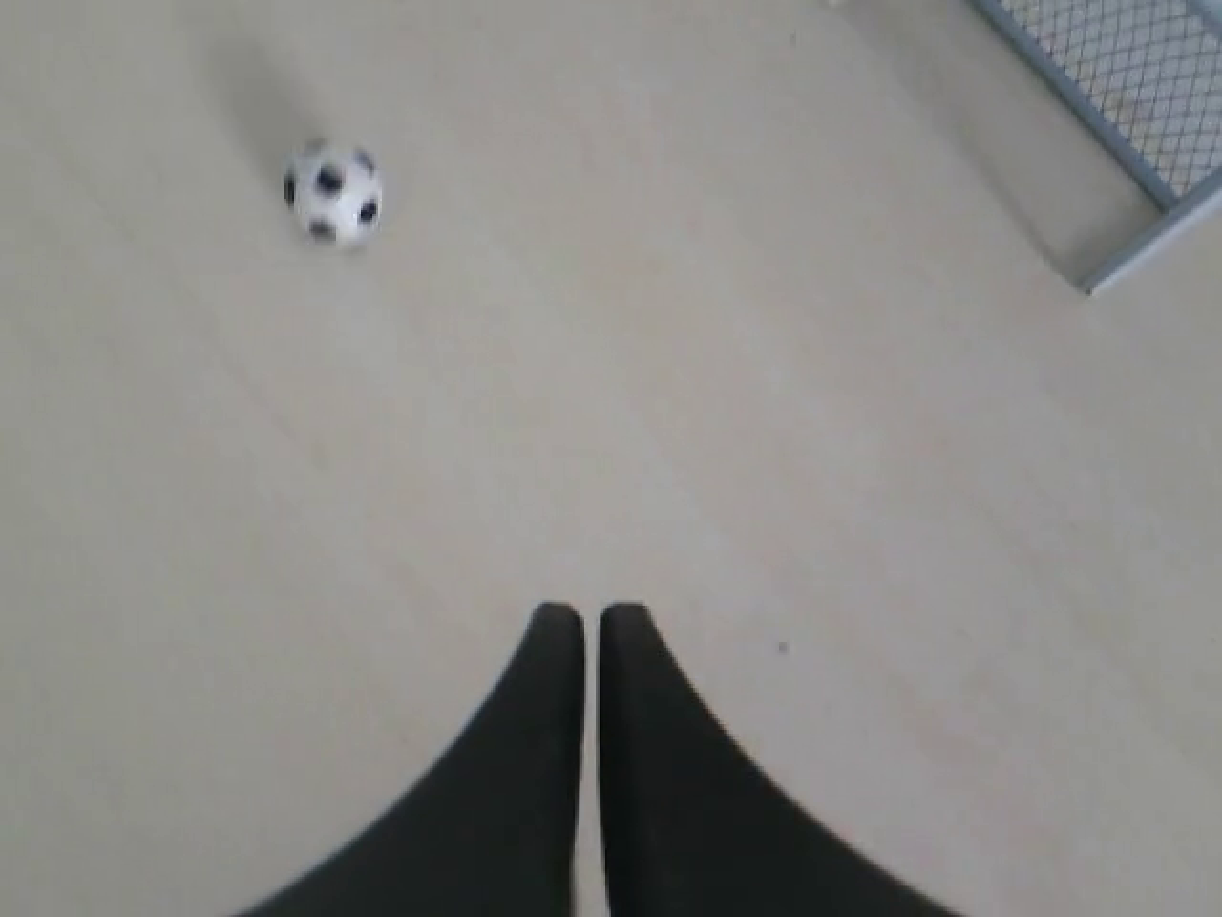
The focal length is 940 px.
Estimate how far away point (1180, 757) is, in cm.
37.1
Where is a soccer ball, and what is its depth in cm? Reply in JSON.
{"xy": [333, 182], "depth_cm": 38.0}
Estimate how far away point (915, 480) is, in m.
0.403
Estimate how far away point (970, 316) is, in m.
0.450
